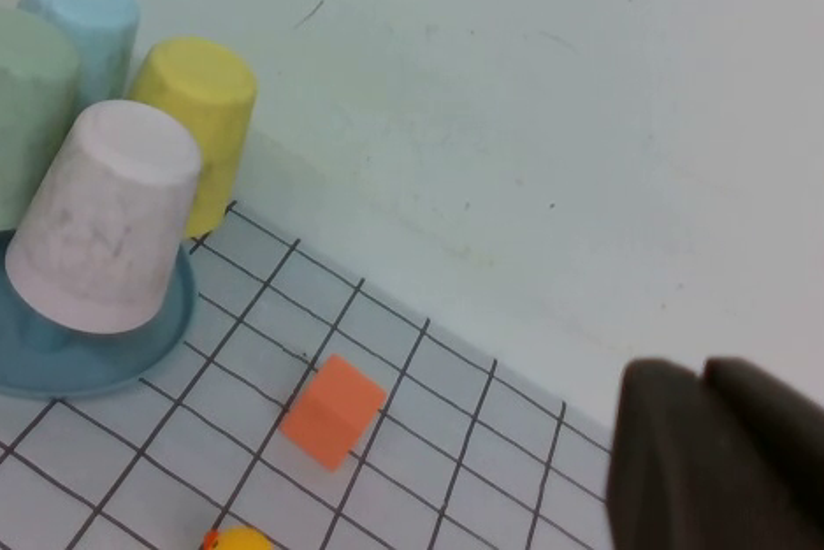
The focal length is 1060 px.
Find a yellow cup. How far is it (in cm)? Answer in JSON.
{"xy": [190, 76], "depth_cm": 45.0}
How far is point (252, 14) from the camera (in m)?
0.541
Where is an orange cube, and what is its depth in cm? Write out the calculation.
Position in the image: (338, 405)
Edge pixels: (305, 450), (361, 373)
Apparent size = √((361 - 305)² + (450 - 373)²) = 95 px
Actual size ≈ 4.2 cm
Distance from the camera = focal length · actual size / apparent size = 1060 · 4.2 / 95 = 46.9 cm
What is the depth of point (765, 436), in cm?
9.4
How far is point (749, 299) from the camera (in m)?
0.514
